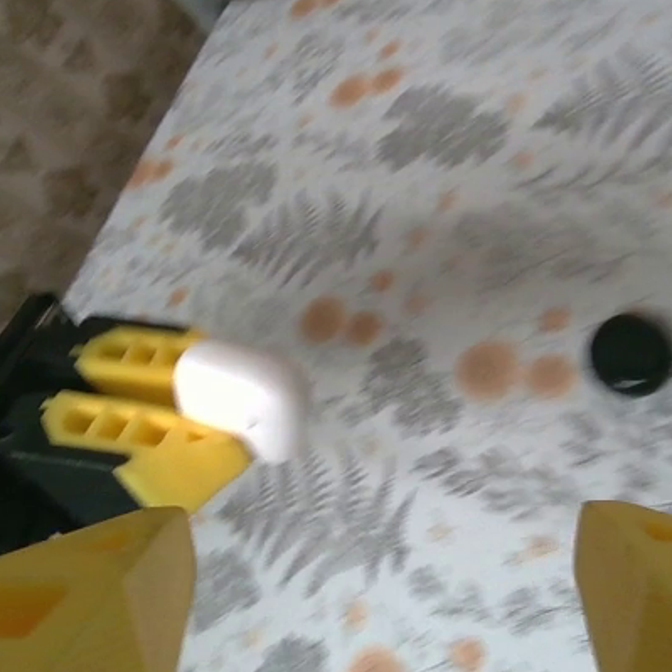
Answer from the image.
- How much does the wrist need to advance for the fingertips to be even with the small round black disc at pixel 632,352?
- The small round black disc at pixel 632,352: 0.242 metres.
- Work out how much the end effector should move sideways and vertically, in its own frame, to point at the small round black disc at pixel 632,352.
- The in-plane displacement from the gripper axis to the small round black disc at pixel 632,352 amounts to 0.142 metres to the right and 0.116 metres down.
